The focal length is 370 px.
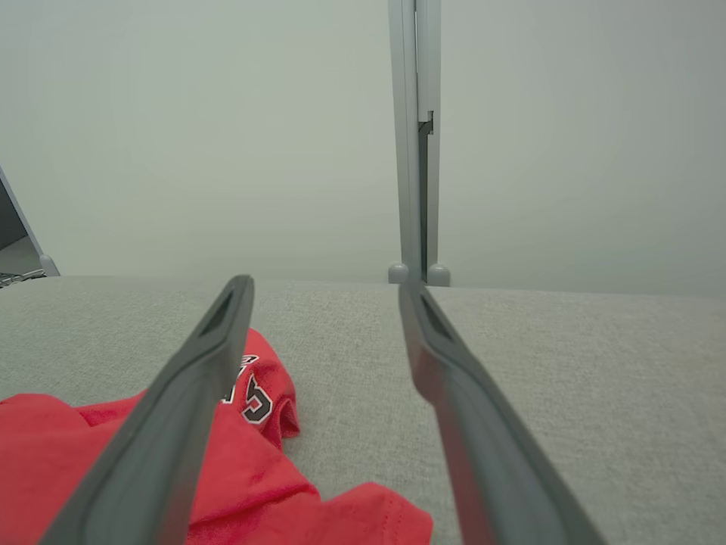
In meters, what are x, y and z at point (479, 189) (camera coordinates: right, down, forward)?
(0.186, -0.134, 0.611)

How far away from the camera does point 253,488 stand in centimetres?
15.4

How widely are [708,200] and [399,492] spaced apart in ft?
2.048

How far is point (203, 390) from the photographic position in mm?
72

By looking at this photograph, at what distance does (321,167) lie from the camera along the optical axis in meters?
0.649

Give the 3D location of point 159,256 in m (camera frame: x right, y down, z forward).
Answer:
(-0.480, -0.037, 0.839)

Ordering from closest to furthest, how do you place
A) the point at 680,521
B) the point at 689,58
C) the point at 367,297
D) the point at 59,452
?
the point at 59,452
the point at 680,521
the point at 367,297
the point at 689,58

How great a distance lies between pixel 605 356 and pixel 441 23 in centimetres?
47.2

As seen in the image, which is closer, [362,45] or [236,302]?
[236,302]

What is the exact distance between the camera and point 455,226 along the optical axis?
0.649m

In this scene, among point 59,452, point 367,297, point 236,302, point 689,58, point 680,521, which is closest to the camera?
point 236,302

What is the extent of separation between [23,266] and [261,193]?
1.459 metres

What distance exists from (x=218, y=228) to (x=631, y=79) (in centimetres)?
72.4

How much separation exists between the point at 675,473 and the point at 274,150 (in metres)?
0.643

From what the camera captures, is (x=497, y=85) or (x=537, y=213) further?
(x=537, y=213)

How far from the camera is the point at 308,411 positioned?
24.6 centimetres

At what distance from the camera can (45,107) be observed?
2.340 ft

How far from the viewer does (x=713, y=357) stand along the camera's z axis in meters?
0.275

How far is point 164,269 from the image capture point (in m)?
0.854

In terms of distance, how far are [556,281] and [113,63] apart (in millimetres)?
888

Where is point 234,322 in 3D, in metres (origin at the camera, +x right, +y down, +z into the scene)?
(-0.031, 0.012, 0.088)

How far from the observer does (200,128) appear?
664mm
